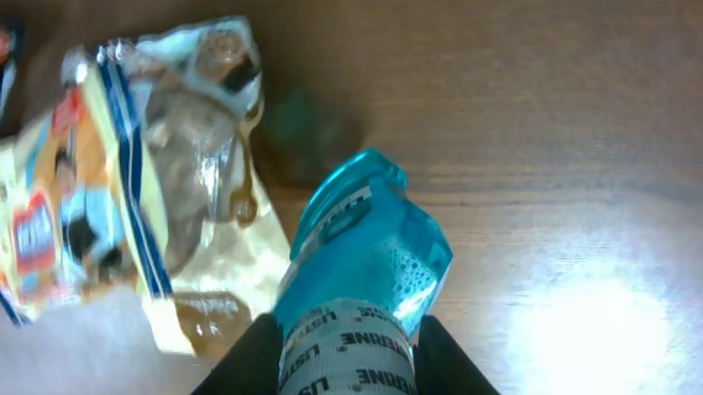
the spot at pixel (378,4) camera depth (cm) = 23.6
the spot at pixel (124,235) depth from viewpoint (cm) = 23.0
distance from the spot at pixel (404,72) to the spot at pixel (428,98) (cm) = 2.1
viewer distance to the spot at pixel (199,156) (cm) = 24.7
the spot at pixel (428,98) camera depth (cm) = 24.7
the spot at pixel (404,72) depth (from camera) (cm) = 24.5
